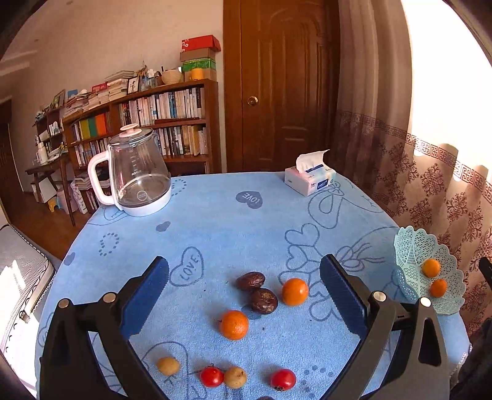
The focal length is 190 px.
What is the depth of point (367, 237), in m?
0.340
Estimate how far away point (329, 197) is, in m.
0.468
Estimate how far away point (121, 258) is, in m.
0.289
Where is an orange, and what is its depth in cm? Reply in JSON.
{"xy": [296, 289], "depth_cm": 22.5}
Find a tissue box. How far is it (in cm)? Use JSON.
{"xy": [320, 177], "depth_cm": 47.5}
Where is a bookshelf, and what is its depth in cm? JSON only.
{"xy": [209, 163], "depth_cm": 128.1}
